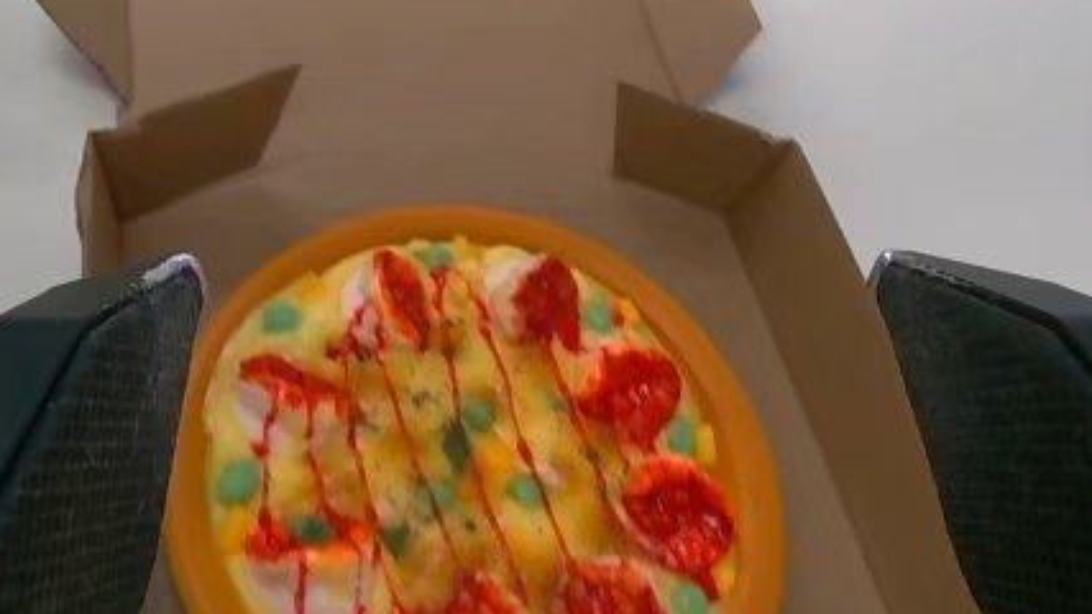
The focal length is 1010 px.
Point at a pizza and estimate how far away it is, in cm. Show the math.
Pixel: (474, 525)
Edge pixels: (225, 568), (712, 431)
Span in the image = sqrt((712 - 225)^2 + (568 - 431)^2) = 506 px
Actual span: about 13.4 cm
Depth = focal length * actual span / span in the image = 1010 * 13.4 / 506 = 26.7 cm
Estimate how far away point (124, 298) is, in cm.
8.2
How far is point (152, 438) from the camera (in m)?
0.087
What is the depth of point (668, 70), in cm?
39.2
